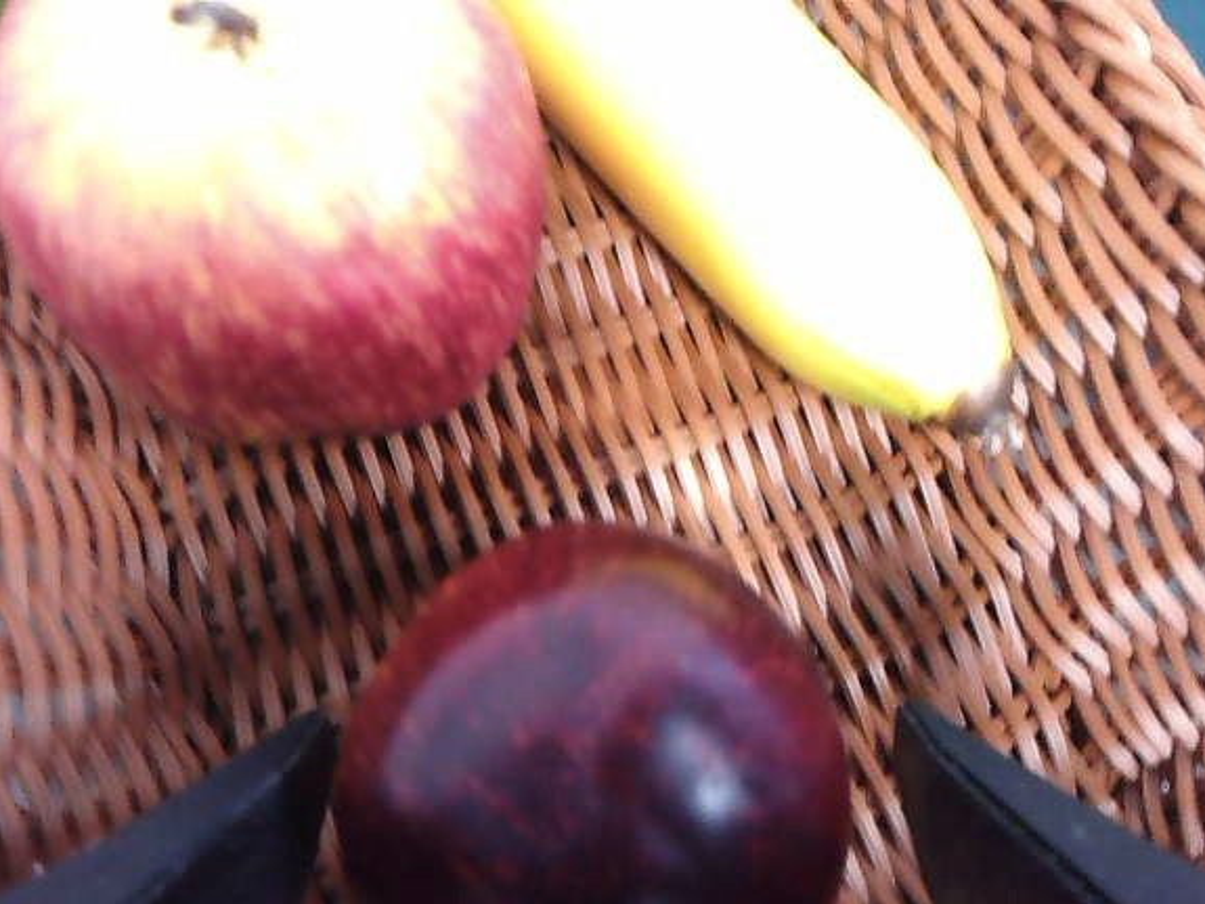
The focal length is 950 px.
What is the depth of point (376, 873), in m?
0.103
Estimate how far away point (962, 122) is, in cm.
15.3
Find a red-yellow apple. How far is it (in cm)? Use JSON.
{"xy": [256, 200], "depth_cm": 10.6}
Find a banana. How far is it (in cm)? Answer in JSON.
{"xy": [770, 189], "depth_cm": 13.9}
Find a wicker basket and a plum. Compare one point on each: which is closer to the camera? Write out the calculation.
Wicker basket: at (1105, 420), depth ≈ 14.5 cm
Plum: at (592, 766), depth ≈ 9.6 cm
Compare the depths: 9.6 < 14.5
Closer: plum
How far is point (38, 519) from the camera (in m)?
0.140
